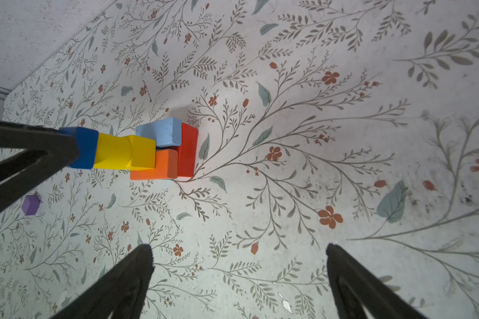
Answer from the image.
In this gripper-camera view, which is farther from the fingertips: the orange block at pixel (x=167, y=165) or the light blue brick at pixel (x=161, y=131)?
[A] the light blue brick [B] the orange block
[A]
Where the yellow block at pixel (x=125, y=151) currently is, that's where the red brick at pixel (x=188, y=149) should go; what's the move in the camera's left/right, up/down and forward/back directions?
[A] left: 5 cm; down: 0 cm; back: 5 cm [B] right: 5 cm; down: 0 cm; back: 5 cm
[A]
